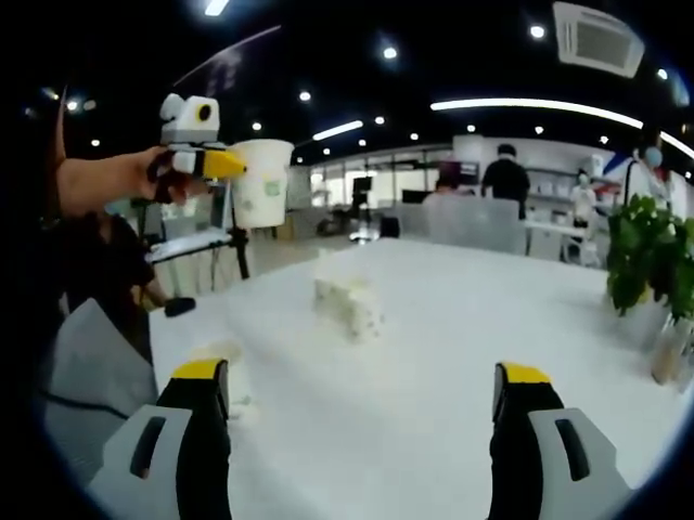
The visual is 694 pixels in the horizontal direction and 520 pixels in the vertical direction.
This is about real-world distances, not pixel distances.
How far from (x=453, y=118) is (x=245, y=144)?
5.091 meters

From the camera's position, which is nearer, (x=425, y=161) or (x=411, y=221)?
(x=411, y=221)

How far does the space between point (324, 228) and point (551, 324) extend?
210.13 inches

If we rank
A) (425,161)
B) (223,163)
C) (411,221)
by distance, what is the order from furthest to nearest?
(425,161)
(411,221)
(223,163)

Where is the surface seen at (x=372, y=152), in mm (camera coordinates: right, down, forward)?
(350, -2797, 5313)

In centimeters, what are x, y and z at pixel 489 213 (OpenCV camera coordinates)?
(63.8, -23.9, 97.3)

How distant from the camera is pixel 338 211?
5.455 metres

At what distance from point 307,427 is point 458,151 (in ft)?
17.925

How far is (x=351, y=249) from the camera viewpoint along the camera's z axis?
41.55 inches

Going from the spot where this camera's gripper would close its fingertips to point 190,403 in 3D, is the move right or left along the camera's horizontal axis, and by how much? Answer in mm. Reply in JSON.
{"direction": "left", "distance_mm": 75}

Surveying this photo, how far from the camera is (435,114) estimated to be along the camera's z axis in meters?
3.706

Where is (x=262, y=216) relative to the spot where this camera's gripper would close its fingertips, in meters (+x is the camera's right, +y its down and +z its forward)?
(-0.103, -0.100, 0.076)

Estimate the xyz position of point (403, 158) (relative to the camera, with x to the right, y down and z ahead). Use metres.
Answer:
(1.129, -2.603, 5.236)

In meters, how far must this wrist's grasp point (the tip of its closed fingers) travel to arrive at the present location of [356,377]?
0.193

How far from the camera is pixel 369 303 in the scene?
0.350 metres

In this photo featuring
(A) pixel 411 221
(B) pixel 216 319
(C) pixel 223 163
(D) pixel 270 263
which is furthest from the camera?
(D) pixel 270 263

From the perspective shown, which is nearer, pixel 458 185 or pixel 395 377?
pixel 395 377

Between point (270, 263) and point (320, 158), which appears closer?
point (270, 263)

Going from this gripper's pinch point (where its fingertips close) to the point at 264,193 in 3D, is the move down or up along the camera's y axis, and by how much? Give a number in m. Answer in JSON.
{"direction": "up", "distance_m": 0.121}

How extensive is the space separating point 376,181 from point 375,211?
0.815m

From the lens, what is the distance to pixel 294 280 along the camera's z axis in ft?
2.268

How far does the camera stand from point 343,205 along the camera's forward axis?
5453 millimetres

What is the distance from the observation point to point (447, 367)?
293 mm

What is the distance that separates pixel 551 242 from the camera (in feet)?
6.239

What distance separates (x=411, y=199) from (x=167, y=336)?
5.332m

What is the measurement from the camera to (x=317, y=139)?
4.746 m

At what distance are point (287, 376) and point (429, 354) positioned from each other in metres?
0.216
